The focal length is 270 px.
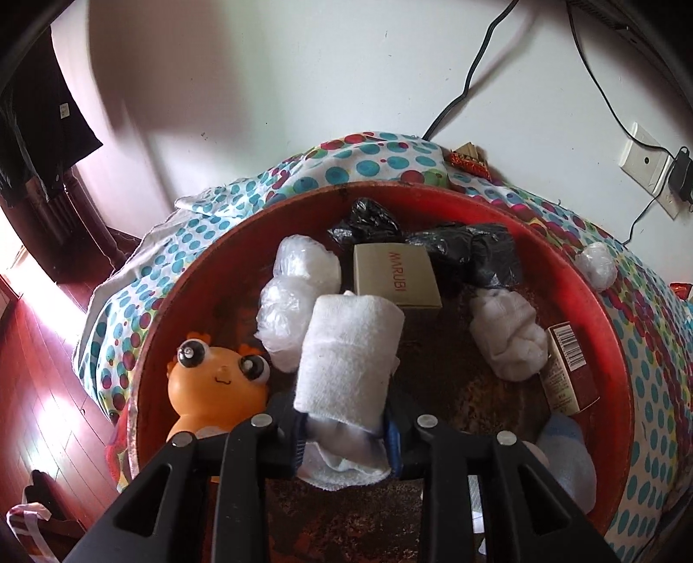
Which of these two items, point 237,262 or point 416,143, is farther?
point 416,143

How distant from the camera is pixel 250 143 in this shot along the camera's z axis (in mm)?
424

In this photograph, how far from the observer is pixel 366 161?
0.261 metres

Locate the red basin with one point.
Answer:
(594, 302)

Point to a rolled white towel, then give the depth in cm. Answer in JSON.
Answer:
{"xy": [351, 360], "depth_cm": 9.3}

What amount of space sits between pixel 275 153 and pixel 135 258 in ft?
1.137

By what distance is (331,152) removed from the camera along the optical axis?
278 mm

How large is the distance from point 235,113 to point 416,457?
21.40 inches

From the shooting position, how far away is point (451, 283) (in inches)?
6.48

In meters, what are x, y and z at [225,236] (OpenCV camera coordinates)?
(-0.078, -0.042, 0.165)

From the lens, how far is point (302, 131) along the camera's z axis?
375 millimetres

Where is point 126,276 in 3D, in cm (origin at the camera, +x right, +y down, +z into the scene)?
(-40.4, -4.4, 37.7)

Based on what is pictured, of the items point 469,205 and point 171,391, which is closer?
point 171,391

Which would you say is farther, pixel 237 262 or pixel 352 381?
pixel 237 262

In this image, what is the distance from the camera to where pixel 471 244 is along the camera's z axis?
6.36 inches

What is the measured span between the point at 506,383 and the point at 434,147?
0.299 metres

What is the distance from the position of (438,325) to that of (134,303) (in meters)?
0.388

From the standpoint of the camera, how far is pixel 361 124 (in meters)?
0.335

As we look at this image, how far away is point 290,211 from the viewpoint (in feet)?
0.615
